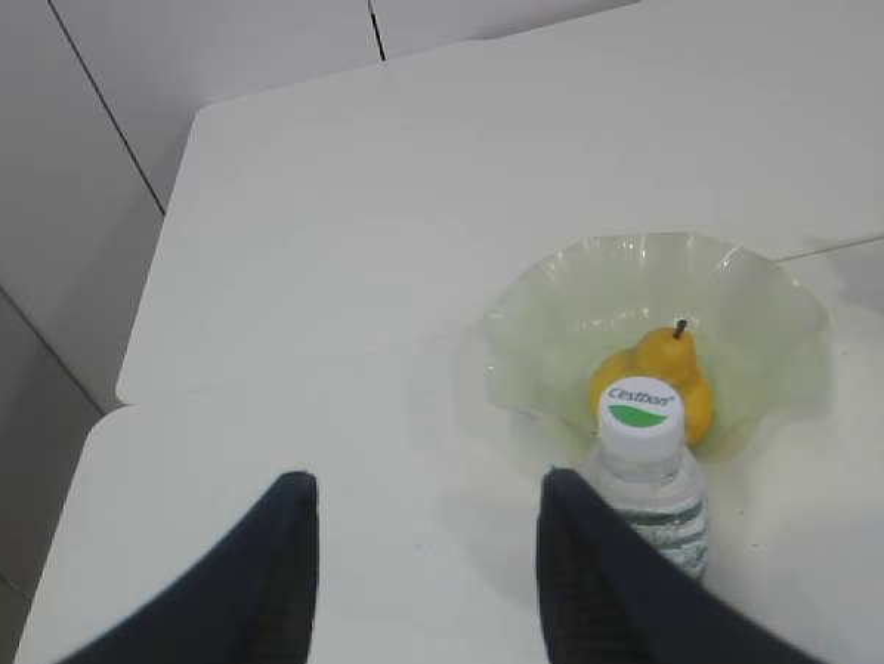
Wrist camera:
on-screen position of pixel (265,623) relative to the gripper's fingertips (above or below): below
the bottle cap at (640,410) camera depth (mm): 283
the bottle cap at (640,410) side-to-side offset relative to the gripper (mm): right by 85
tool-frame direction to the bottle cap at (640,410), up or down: down
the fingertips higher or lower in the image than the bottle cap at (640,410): lower
